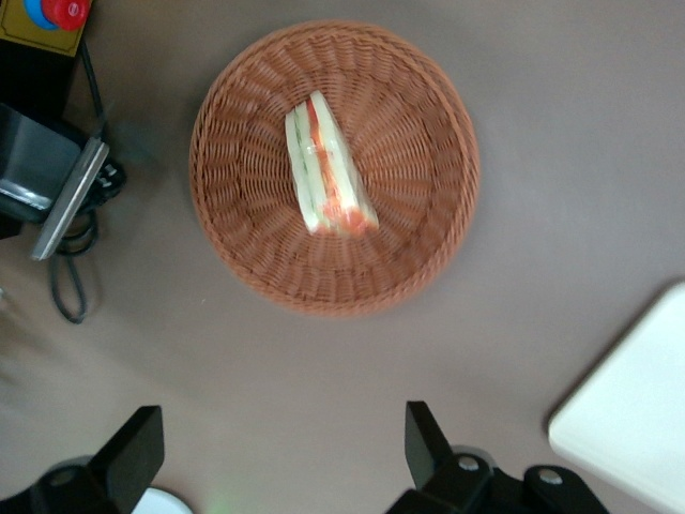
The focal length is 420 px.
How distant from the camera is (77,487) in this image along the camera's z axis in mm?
94

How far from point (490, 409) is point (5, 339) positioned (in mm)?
670

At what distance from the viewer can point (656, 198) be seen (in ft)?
1.47

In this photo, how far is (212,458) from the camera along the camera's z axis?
0.60 m

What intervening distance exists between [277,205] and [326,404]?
0.906 ft

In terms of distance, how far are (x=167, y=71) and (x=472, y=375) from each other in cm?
51.0

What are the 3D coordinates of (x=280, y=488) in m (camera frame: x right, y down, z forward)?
(-0.095, 0.334, 0.610)

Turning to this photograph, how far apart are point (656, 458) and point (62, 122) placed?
82.6cm

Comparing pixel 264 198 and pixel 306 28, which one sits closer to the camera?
pixel 306 28

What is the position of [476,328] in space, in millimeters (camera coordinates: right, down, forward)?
(162, 81, 510)

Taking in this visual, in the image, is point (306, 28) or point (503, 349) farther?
point (503, 349)

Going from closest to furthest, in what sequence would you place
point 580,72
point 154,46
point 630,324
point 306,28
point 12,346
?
point 306,28, point 580,72, point 154,46, point 630,324, point 12,346

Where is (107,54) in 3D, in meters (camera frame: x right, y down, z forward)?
(-0.263, -0.230, 0.455)

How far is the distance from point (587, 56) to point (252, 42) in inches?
13.58

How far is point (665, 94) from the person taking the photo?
42.0cm

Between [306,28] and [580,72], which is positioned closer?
[306,28]

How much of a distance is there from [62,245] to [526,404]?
2.022 ft

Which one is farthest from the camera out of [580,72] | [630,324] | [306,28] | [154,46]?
[630,324]

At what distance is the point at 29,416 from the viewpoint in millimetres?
611

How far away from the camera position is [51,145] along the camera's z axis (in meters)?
0.41

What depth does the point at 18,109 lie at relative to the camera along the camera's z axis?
0.39 meters

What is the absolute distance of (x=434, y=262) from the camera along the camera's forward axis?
0.44 meters

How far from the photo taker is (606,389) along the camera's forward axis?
1.691 feet
